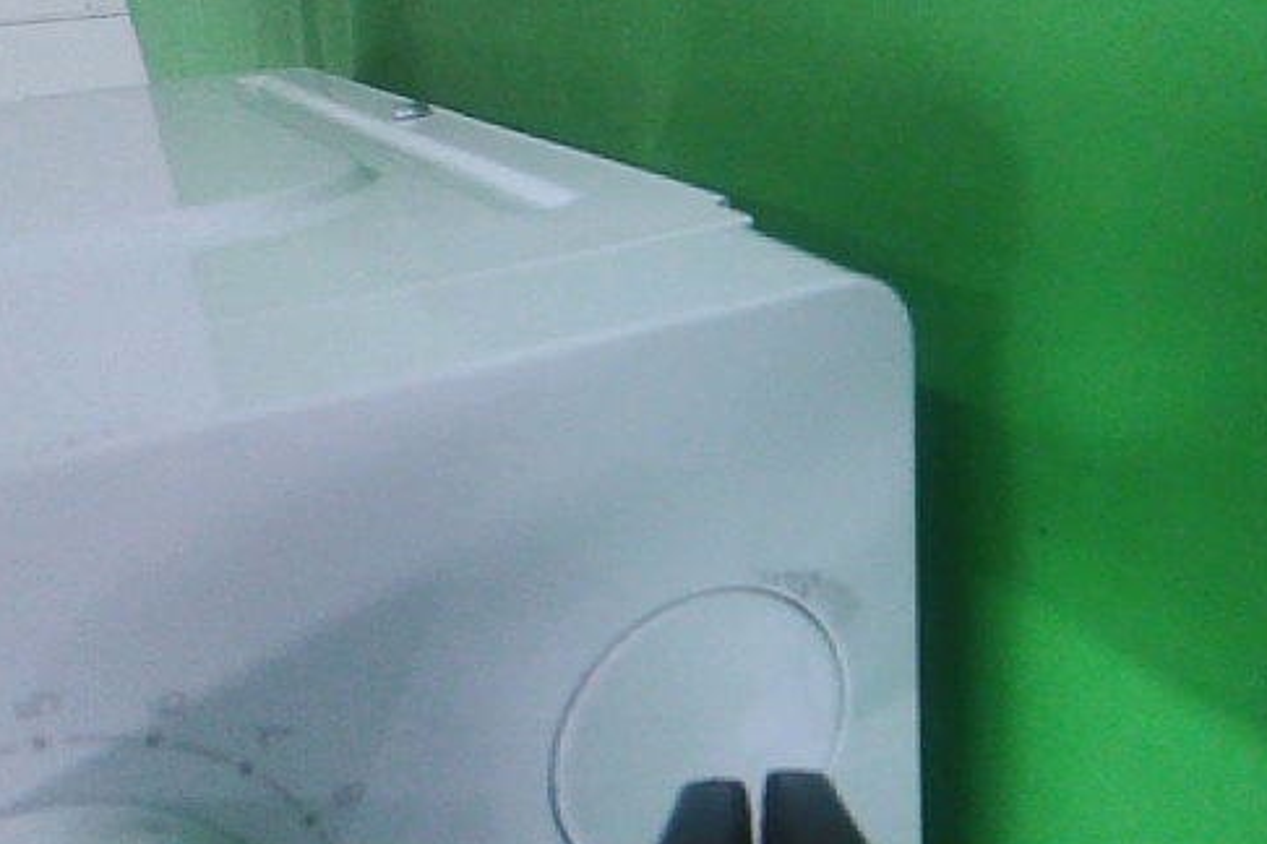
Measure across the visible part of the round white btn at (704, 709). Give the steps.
Physical size ≈ 3.4 cm
Endpoints: (552, 795), (829, 640)
Apparent size = √((829 − 552)² + (795 − 640)²) = 317 px
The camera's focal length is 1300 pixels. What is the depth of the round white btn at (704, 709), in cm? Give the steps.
Depth = focal length × physical size / apparent size = 1300 × 3.4 / 317 = 13.9 cm
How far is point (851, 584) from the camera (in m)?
0.14
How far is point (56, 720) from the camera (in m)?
0.11
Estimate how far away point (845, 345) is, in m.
0.13
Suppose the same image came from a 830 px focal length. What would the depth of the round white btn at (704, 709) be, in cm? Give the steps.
Depth = focal length × physical size / apparent size = 830 × 3.4 / 317 = 8.9 cm
